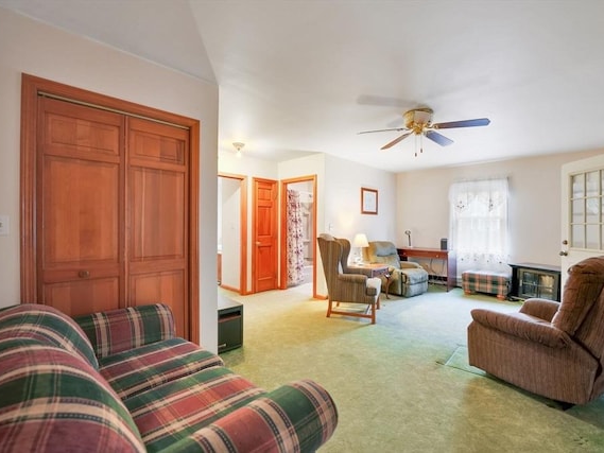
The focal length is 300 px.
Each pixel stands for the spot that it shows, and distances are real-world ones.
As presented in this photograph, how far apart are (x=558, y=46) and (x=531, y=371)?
221 cm

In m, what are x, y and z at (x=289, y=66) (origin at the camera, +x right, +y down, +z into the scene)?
(-0.10, -1.23, 2.30)

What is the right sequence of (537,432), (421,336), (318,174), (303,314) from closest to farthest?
(537,432)
(421,336)
(303,314)
(318,174)

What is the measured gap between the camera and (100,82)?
2001 millimetres

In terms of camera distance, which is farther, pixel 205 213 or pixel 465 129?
pixel 465 129

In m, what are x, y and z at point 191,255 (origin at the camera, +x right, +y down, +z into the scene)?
(-0.89, 0.23, 2.44)

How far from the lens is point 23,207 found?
68.0 inches

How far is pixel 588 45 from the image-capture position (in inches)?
75.8

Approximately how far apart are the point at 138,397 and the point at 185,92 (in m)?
2.11

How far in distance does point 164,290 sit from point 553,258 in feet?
18.9

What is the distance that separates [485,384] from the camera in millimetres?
2235

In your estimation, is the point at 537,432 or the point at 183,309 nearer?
the point at 537,432

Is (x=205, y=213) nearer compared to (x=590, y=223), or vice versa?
(x=205, y=213)

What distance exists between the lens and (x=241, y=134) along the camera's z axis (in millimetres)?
3856

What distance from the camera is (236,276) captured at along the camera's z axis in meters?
5.39

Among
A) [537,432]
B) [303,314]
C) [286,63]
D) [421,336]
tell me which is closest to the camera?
[537,432]

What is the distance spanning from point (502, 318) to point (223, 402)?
196 centimetres

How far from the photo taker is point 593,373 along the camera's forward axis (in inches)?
69.8

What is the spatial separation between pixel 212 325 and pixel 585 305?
2630 millimetres

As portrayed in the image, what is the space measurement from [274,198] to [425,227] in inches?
128

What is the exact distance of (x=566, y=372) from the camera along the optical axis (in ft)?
6.10

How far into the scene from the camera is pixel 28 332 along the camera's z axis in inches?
43.3

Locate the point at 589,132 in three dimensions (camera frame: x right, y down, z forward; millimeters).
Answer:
(3589, -1179, 3633)
